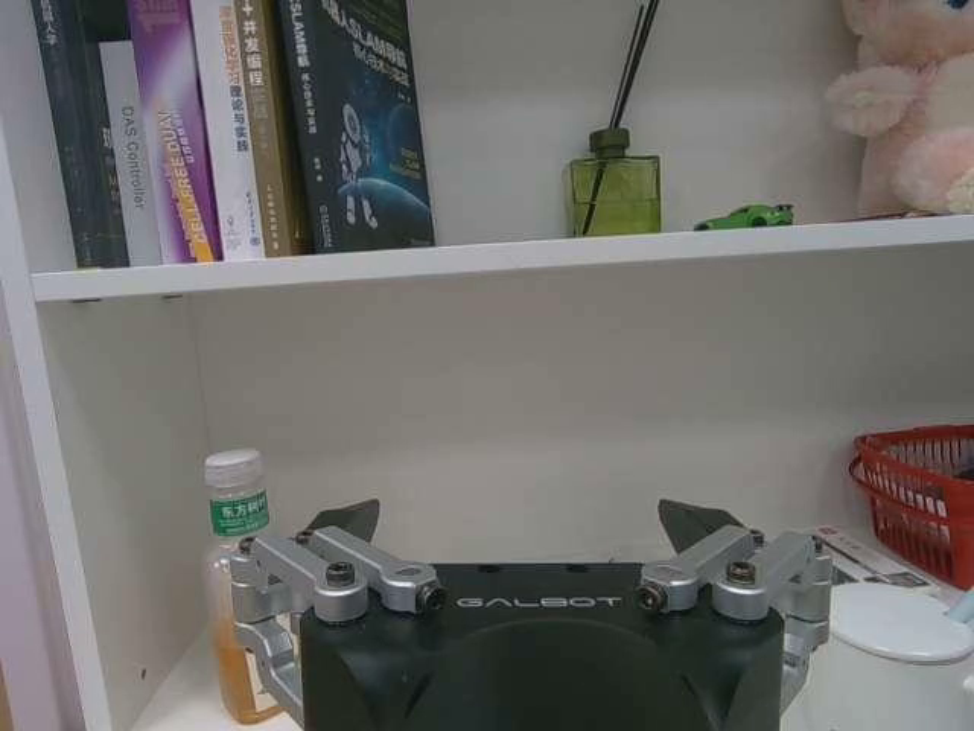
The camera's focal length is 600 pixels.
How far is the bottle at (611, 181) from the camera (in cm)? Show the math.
Real size ≈ 9.3 cm
Opposite edges: (566, 183), (659, 179)
Apparent size = sqrt((659 - 566)^2 + (183 - 179)^2) = 93 px
Depth = focal length * real size / apparent size = 600 * 9.3 / 93 = 60.0 cm
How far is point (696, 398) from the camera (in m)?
0.680
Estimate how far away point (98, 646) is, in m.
0.424
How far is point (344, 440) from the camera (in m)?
0.659
